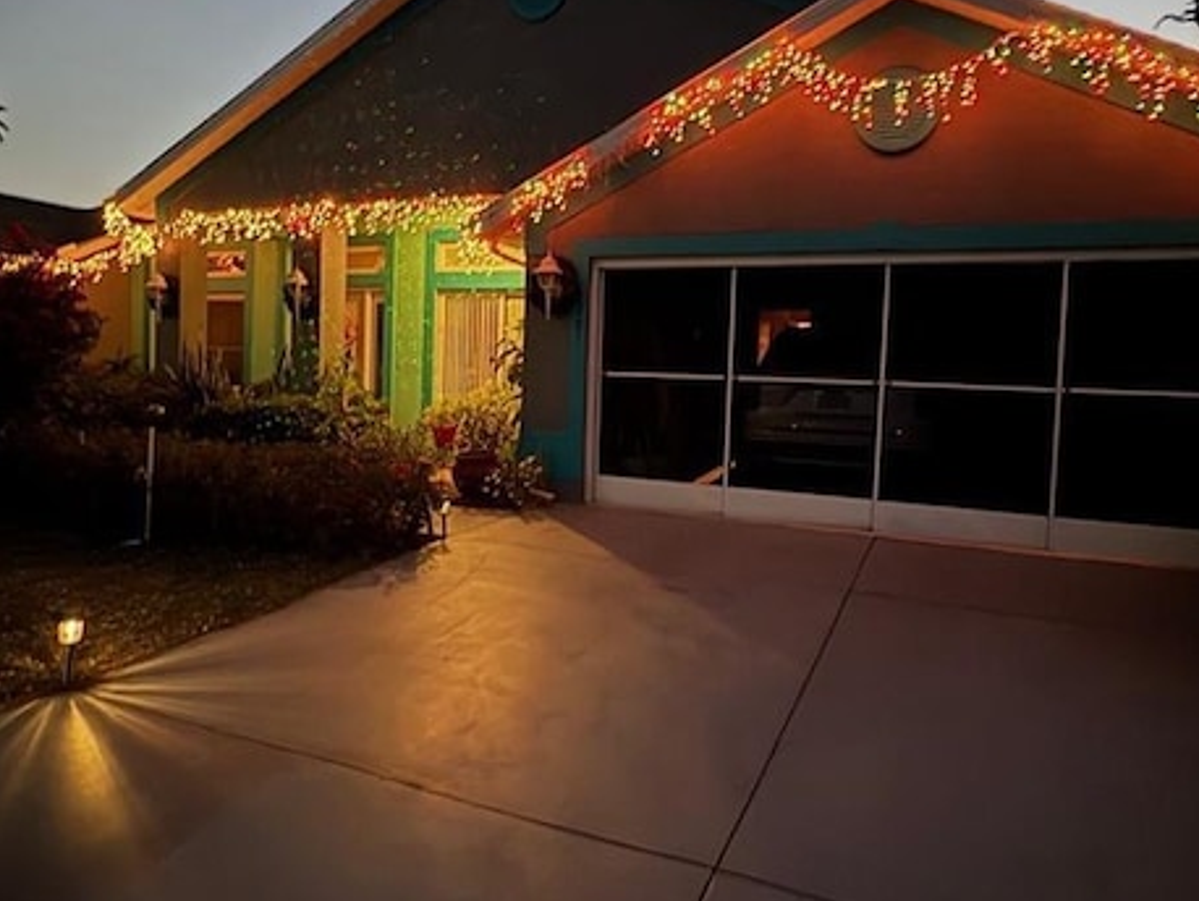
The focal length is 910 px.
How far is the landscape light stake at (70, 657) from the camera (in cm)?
453.7
